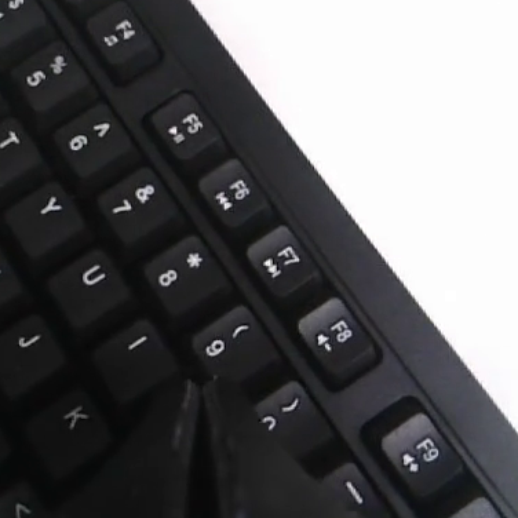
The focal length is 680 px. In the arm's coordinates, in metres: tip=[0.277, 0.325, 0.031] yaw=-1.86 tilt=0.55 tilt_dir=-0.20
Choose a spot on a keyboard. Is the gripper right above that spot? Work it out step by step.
Keyboard: pixel (48, 215)
Where the gripper would land: (200, 456)
Error right in the image ≈ -0.036 m
Error up in the image ≈ 0.053 m
Image right, in the arm's axes = (cos(yaw), sin(yaw)) = (cos(-1.86), sin(-1.86)) = (-0.285, -0.958)
Image up, in the arm's axes = (-sin(yaw), cos(yaw)) = (0.958, -0.285)
Move = error right · image right + error up · image up = -0.036 · (-0.285, -0.958) + 0.053 · (0.958, -0.285) = (0.061, 0.019) m
Target = tip + move = (0.277, 0.325) + (0.061, 0.019) = (0.338, 0.344) m
Distance to move = √(0.061² + 0.019²) = 0.064 m
Lined up (within 0.02 m)? 0.064 ≥ 0.02, so no
